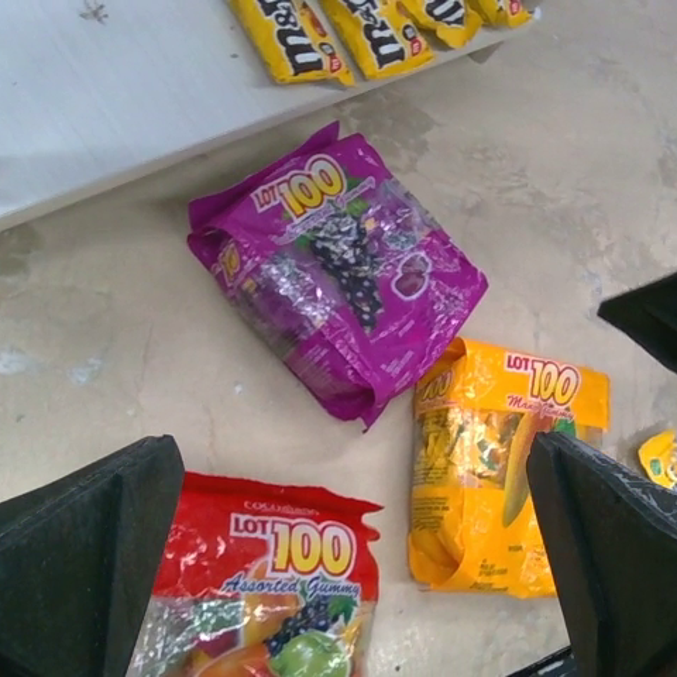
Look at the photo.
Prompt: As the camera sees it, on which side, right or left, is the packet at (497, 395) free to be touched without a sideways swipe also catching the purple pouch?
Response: Right.

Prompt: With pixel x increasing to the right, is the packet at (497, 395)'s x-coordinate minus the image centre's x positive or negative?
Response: Positive.

